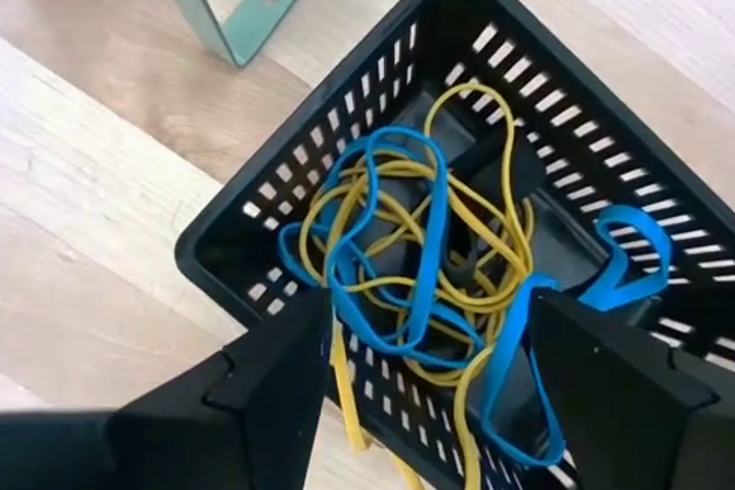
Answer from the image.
The gripper is lined up with the black basket at (273,205) once it moves 46mm to the left and 10mm up.
Counting only the direction the gripper points, the black basket at (273,205) is ahead of the jaw tips by 43mm.
